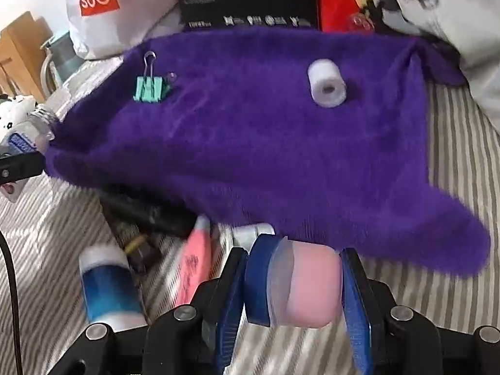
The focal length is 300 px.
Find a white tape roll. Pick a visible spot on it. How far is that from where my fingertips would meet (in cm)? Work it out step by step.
Where the fingertips would meet: pixel (296, 262), depth ≈ 12.9 cm
White tape roll: pixel (329, 90), depth ≈ 24.2 cm
Forward = object depth − fingertip depth = 24.2 − 12.9 = 11.3 cm
Right of the fingertips ≈ 2.9 cm
Down from the fingertips ≈ -11.1 cm
Distance = √(forward² + right² + down²) = √(11.3² + 2.9² + (-11.1)²) = 16.1 cm
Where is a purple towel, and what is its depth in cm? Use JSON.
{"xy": [240, 144], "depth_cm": 23.2}
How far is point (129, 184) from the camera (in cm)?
19.1
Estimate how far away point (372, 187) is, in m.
0.194
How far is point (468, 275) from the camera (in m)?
0.149
